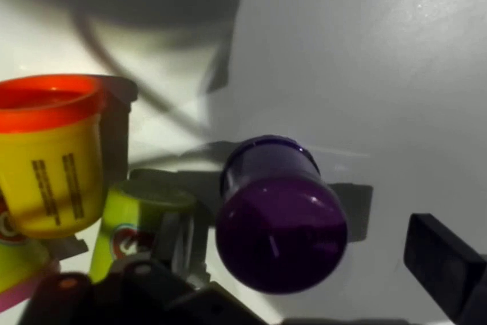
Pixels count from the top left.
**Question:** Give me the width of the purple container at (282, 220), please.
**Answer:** ~1.7 in

